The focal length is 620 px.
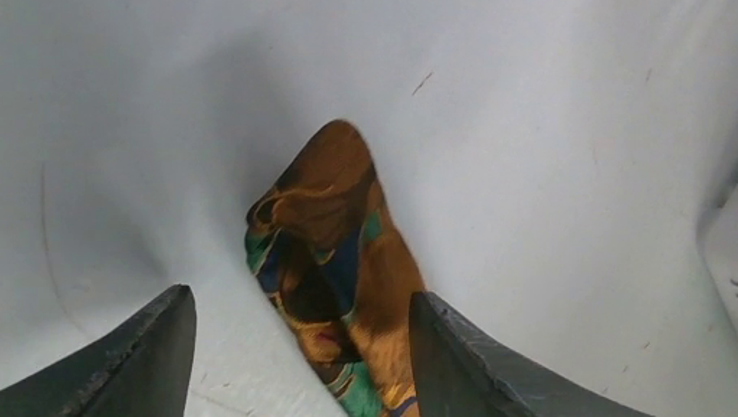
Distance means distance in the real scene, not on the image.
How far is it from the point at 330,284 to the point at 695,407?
263 millimetres

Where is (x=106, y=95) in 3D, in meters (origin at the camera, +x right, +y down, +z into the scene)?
(-0.059, -0.025, 0.134)

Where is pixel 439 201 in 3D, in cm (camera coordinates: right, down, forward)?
(2.2, -0.2, 20.1)

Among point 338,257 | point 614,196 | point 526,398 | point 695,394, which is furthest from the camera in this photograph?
point 695,394

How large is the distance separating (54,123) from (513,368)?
10.5cm

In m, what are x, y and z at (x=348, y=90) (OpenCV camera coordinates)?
(-0.006, -0.033, 0.173)

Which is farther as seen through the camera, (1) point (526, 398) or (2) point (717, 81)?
(2) point (717, 81)

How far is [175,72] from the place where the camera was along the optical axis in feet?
0.470

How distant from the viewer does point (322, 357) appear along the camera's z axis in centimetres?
17.4

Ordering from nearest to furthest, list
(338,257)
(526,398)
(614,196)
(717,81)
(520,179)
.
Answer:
(526,398) < (338,257) < (520,179) < (614,196) < (717,81)

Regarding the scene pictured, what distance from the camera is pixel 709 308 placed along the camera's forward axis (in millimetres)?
322

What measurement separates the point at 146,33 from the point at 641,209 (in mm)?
214

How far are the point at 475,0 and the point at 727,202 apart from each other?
0.173 metres

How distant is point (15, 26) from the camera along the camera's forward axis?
0.399 feet

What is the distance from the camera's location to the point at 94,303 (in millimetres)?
139

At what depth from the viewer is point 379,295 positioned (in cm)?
16.4

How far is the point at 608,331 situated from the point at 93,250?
216 mm

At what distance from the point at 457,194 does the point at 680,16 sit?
0.439 ft

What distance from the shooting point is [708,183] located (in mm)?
300

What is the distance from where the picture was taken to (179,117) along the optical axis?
0.477ft

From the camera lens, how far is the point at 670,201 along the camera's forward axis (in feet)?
0.928

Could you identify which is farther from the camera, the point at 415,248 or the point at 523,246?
the point at 523,246

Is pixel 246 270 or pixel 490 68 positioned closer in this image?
pixel 246 270
